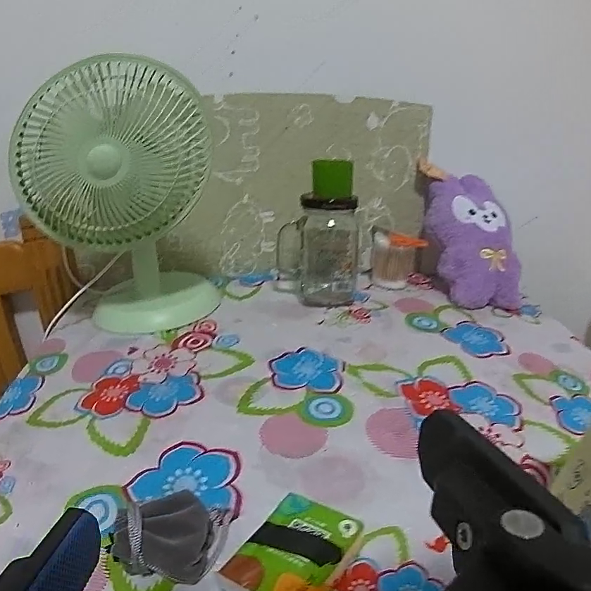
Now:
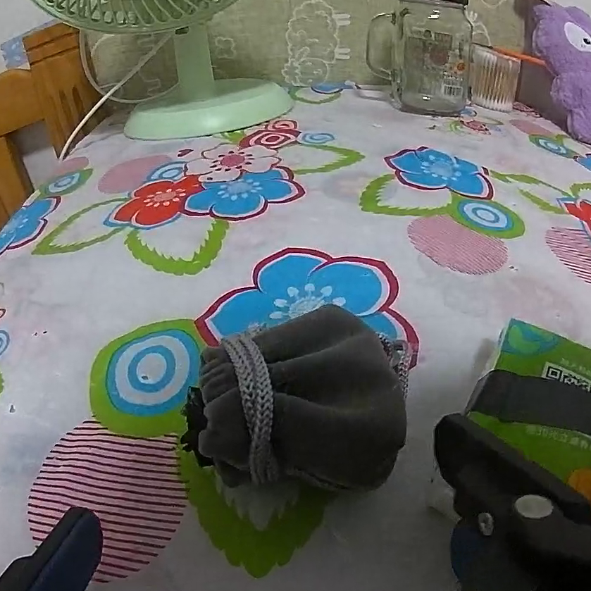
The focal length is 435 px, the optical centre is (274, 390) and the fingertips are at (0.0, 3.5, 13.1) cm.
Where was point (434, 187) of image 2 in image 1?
[296, 386]
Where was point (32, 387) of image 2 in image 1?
[28, 514]
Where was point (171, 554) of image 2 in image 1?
out of view
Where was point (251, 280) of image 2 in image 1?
[156, 463]
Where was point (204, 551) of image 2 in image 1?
out of view
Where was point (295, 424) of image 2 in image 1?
[151, 546]
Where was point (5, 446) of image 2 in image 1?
[13, 545]
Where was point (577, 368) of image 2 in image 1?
[314, 522]
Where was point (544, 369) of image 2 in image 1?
[292, 522]
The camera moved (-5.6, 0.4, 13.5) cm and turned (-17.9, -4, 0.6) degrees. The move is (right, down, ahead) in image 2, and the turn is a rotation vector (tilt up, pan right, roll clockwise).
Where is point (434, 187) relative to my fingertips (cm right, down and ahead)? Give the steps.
Same point in image 1: (296, 386)
Lens distortion: too large to triangulate
Estimated depth: about 24.3 cm
Right of the camera: about 10.3 cm
Down from the camera: about -13.0 cm
Offset = (right, down, depth) - fingertips = (10.3, -13.0, 24.3) - (0.0, 3.5, 13.1) = (10.3, -16.5, 11.2) cm
If I closed now, would that point be between the fingertips? no
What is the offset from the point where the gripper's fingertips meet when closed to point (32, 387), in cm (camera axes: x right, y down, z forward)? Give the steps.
Same point in image 1: (28, 514)
Lens distortion: too large to triangulate
Estimated depth: about 16.0 cm
Right of the camera: about -10.0 cm
Down from the camera: about -0.1 cm
Offset = (right, down, depth) - fingertips = (-10.0, -0.1, 16.0) - (0.0, 3.5, 13.1) = (-10.0, -3.6, 2.9) cm
If I closed now, would that point be between the fingertips? no
